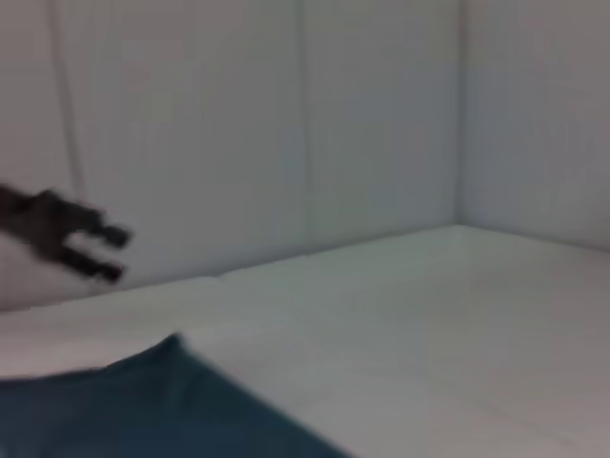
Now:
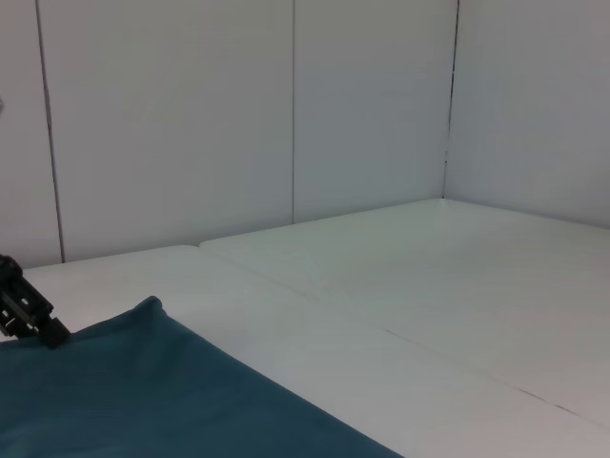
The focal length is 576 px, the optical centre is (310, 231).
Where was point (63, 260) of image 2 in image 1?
[90, 296]
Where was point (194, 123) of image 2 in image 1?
[212, 162]
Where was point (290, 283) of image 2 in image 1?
[303, 316]
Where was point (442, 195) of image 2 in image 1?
[455, 219]
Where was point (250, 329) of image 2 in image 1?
[263, 365]
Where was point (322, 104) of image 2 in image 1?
[334, 138]
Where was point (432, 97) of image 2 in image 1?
[442, 126]
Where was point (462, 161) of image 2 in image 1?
[474, 187]
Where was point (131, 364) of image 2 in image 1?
[152, 402]
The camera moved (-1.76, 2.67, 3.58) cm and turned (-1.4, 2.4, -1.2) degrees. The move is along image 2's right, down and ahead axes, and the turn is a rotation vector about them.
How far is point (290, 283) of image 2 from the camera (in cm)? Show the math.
In image 1: (303, 316)
Lens distortion: small
With the camera's turn undone = (303, 316) rotated by (1.4, -2.4, 1.2) degrees = (277, 301)
Shift in y = 301 - 283 = 18 px
Pixels from centre = 301 - 231 = 70 px
Depth = (focal length * move down - pixels from centre * move ahead) / shift = (576 * 2.67 - 70 * 3.58) / 18 = (1537.92 - 250.6) / 18 = 1287.32 / 18 = 71.5 cm
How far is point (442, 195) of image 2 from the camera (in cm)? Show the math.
In image 1: (455, 219)
Lens distortion: small
With the camera's turn undone = (455, 219) rotated by (1.4, -2.4, 1.2) degrees = (430, 208)
Shift in y = 208 - 195 = 13 px
Pixels from centre = 208 - 231 = -23 px
Depth = (focal length * move down - pixels from centre * move ahead) / shift = (576 * 2.67 - (-23) * 3.58) / 13 = (1537.92 - (-82.34)) / 13 = 1620.26 / 13 = 124.6 cm
